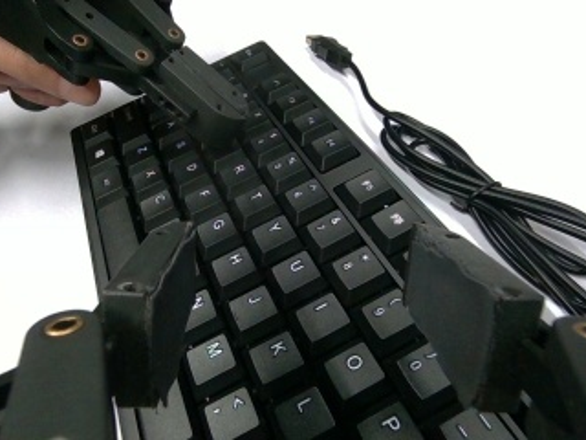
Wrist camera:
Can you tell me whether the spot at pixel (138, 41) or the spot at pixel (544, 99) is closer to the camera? spot at pixel (138, 41)
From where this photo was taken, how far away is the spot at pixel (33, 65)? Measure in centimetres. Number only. 16.0
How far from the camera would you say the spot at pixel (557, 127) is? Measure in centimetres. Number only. 19.2
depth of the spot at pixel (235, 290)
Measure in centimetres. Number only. 14.3
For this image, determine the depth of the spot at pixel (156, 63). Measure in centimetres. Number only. 16.6
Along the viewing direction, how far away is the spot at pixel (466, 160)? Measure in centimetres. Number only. 17.4
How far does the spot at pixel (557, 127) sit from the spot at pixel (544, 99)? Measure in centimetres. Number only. 2.0
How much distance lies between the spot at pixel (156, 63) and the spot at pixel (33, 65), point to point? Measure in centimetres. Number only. 5.2
